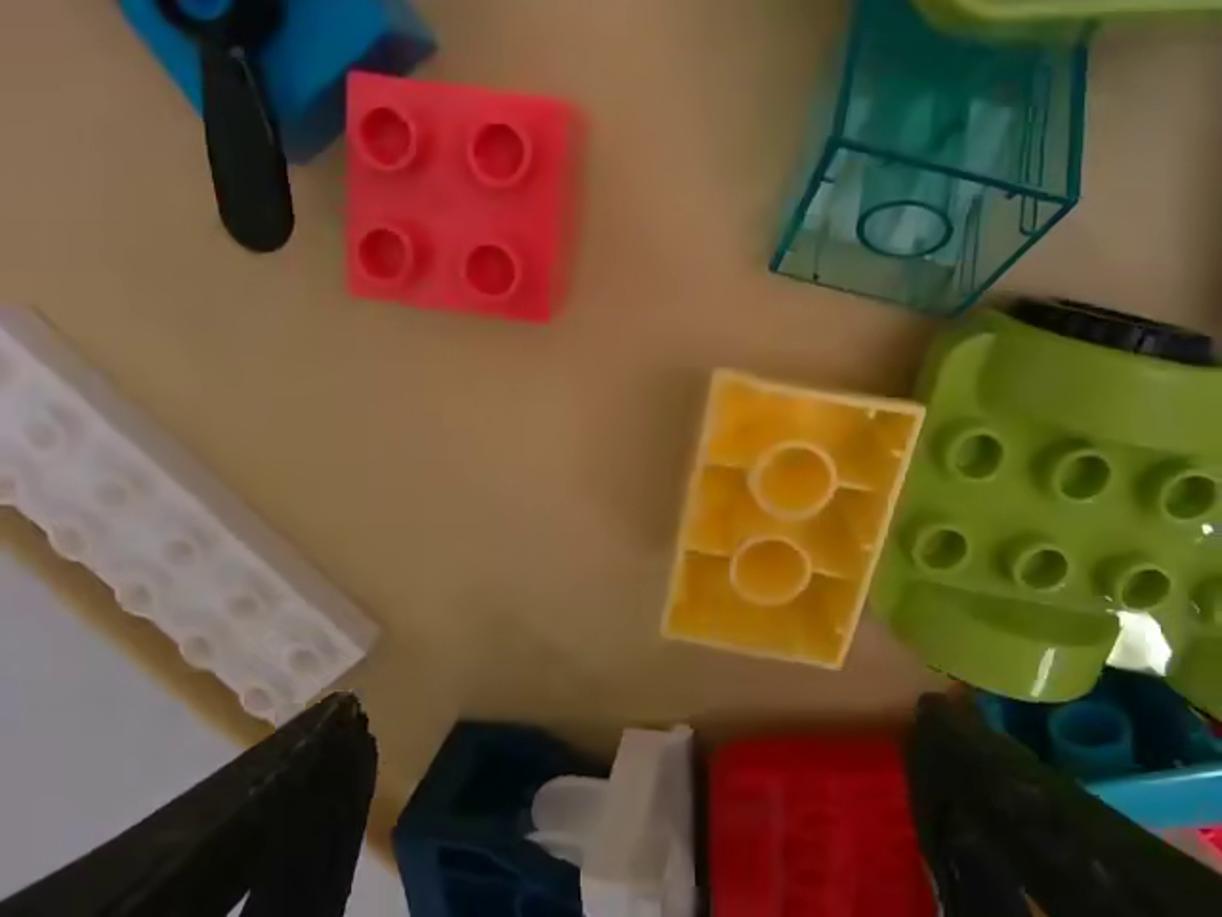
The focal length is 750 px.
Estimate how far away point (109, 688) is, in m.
0.18
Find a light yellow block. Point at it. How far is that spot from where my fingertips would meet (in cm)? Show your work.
Where the fingertips would meet: at (631, 736), depth ≈ 9.5 cm
Light yellow block: at (799, 469), depth ≈ 11.9 cm
Ahead = object depth - fingertip depth = 11.9 - 9.5 = 2.4 cm
Right of the fingertips ≈ 2.7 cm
Down from the fingertips ≈ -3.4 cm
Straight-line distance = √(ahead² + right² + down²) = √(2.4² + 2.7² + (-3.4)²) = 5.0 cm
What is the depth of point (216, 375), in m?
0.14
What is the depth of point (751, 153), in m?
0.12
